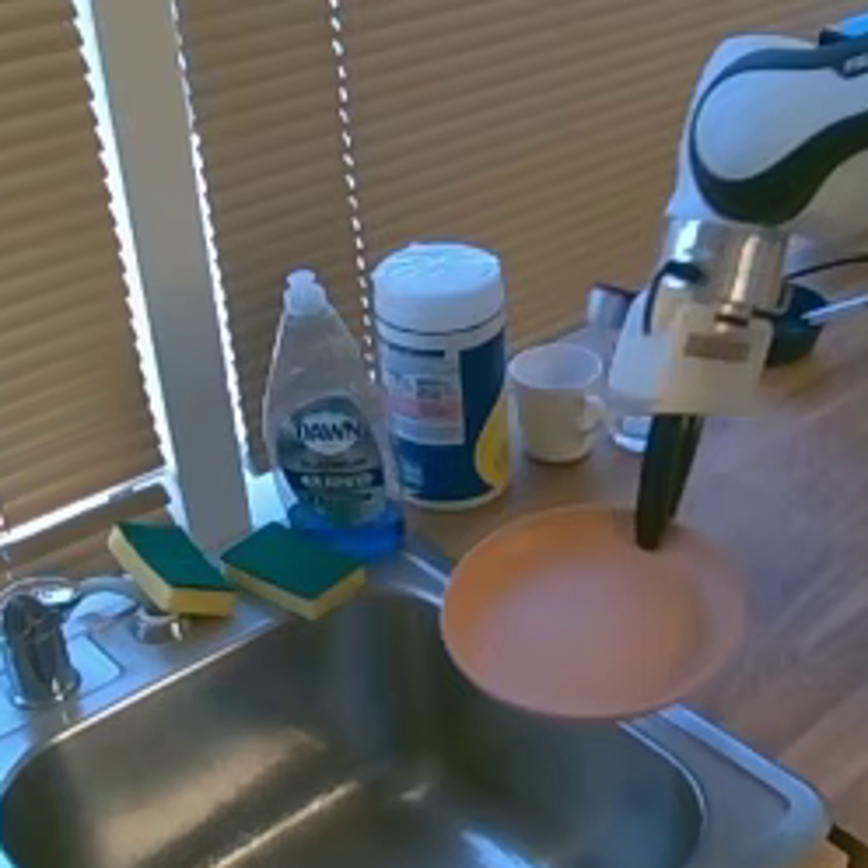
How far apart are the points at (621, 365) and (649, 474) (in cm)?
11.3
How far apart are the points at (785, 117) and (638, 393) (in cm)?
19.7
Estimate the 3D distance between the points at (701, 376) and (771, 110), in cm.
21.3
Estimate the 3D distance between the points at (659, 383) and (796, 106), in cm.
19.3
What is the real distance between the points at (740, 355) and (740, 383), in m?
0.024
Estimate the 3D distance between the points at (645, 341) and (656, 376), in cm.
2.3
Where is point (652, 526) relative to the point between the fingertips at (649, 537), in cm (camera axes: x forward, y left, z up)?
-1.0, -0.2, 0.8
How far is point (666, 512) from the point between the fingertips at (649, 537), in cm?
2.7
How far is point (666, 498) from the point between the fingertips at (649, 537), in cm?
3.6
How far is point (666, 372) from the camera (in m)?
0.890
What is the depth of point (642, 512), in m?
0.984
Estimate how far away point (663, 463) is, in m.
0.969
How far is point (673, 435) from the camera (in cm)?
96.1
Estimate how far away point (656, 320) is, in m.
0.886
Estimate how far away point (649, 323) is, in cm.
88.6
